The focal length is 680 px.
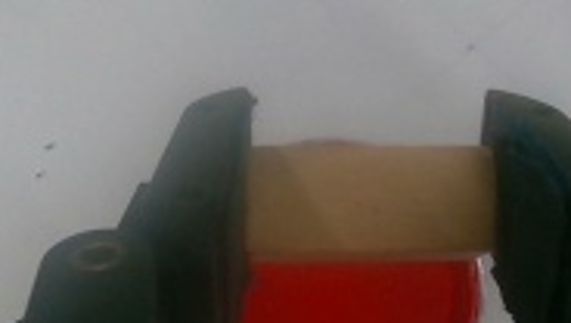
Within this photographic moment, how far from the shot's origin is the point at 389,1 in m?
0.22

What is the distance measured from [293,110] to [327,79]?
15 mm

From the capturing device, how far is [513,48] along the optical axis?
216 millimetres

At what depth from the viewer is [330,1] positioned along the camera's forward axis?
22.1 cm

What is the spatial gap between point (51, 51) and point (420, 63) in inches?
4.61

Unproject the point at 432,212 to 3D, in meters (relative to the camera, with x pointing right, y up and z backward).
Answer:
(0.019, -0.007, -0.088)

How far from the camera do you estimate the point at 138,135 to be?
204 mm

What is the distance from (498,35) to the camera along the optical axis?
0.713 ft

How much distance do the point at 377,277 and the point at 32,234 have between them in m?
0.10

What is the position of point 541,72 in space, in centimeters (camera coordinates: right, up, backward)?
(8.3, 2.9, -21.3)

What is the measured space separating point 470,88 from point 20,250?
0.14m

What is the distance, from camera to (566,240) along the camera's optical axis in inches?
2.84

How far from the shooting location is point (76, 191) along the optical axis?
0.20 m

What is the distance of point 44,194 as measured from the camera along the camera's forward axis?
0.20 meters

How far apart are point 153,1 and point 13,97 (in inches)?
2.08

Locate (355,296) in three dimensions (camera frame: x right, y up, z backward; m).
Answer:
(0.018, -0.035, -0.177)

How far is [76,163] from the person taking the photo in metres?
0.20

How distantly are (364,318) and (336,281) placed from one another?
1.2 centimetres
